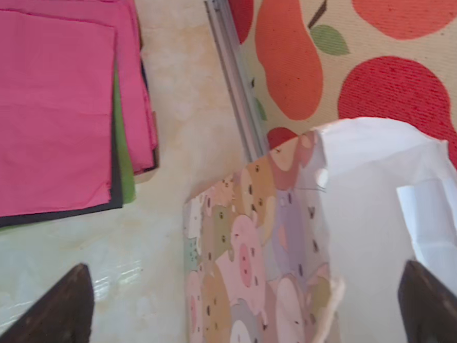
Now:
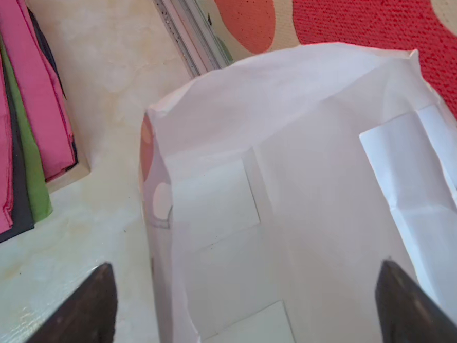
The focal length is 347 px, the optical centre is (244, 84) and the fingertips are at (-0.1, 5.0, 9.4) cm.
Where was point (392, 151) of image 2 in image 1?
[418, 202]
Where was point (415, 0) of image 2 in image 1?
[439, 112]
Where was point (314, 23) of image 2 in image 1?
[356, 109]
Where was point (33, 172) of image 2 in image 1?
[123, 165]
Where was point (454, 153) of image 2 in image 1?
out of view
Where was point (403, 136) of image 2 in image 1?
[427, 194]
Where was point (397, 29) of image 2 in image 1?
[423, 127]
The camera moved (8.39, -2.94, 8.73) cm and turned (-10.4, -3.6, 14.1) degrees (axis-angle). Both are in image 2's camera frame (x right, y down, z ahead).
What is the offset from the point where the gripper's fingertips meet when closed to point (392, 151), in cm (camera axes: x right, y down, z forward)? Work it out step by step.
In image 1: (418, 202)
Lens distortion: small
With the camera's turn undone = (418, 202) rotated by (10.4, 3.6, -14.1) degrees = (456, 91)
Parallax in x = 456 - 392 = 64 px
Pixels from centre = 456 - 244 = 212 px
Depth = (focal length * move right - pixels from centre * move ahead) / parallax = (347 * 8.39 - 212 * 8.73) / 64 = (2911.33 - 1850.76) / 64 = 1060.57 / 64 = 16.6 cm
Right of the camera ≈ 7.1 cm
Down from the camera ≈ 3.0 cm
From the fingertips = (right, down, depth) - fingertips = (7.1, 3.0, 16.6) - (-0.1, 5.0, 9.4) = (7.2, -2.0, 7.2) cm
If I closed now, would that point be between the fingertips? no
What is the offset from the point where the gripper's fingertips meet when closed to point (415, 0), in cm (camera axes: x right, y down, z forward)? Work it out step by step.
In image 1: (439, 112)
Lens distortion: small
With the camera's turn undone = (439, 112) rotated by (10.4, 3.6, -14.1) degrees = (465, -5)
Parallax in x = 465 - 415 = 50 px
Pixels from centre = 465 - 244 = 221 px
Depth = (focal length * move right - pixels from centre * move ahead) / parallax = (347 * 8.39 - 221 * 8.73) / 50 = (2911.33 - 1929.33) / 50 = 982 / 50 = 19.6 cm
Right of the camera ≈ 9.6 cm
Down from the camera ≈ -4.4 cm
From the fingertips = (right, down, depth) - fingertips = (9.6, -4.4, 19.6) - (-0.1, 5.0, 9.4) = (9.7, -9.4, 10.2) cm
If I closed now, would that point be between the fingertips? no
